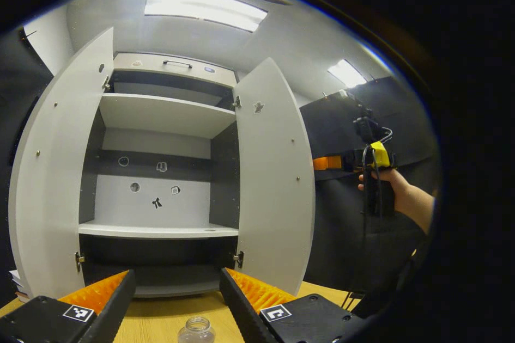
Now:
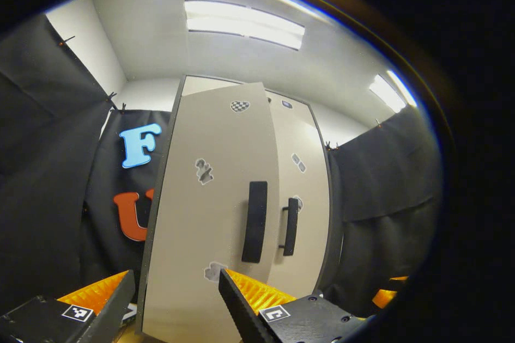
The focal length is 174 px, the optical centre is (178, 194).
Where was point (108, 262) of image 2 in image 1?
hidden
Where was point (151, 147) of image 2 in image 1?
hidden
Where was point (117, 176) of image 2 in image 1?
hidden
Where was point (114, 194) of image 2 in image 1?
hidden
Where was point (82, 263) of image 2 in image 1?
hidden
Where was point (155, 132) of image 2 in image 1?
hidden
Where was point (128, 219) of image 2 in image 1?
hidden
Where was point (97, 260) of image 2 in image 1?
hidden
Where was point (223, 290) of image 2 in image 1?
on the gripper
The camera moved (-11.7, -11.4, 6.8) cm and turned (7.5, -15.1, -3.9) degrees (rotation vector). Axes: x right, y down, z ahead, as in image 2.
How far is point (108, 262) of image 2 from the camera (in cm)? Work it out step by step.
In image 1: hidden, so can't triangulate
Estimated depth ≈ 86.8 cm
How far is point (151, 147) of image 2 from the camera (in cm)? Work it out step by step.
In image 1: hidden, so can't triangulate
Estimated depth ≈ 102.8 cm
